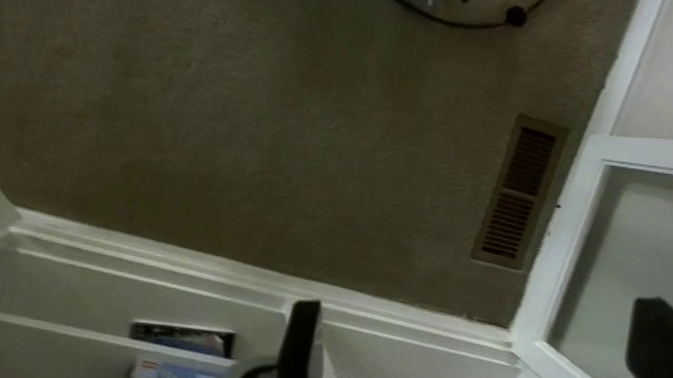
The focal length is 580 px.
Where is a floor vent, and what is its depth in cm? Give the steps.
Pixel: (511, 227)
Edge pixels: (499, 265), (547, 123)
Apparent size = sqrt((547 - 499)**2 + (265 - 123)**2) = 150 px
True size ~ 32.7 cm
Distance from the camera = focal length * true size / apparent size = 580 * 32.7 / 150 = 126.4 cm
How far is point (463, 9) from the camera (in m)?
1.16
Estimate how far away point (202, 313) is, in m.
1.08
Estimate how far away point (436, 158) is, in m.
1.21
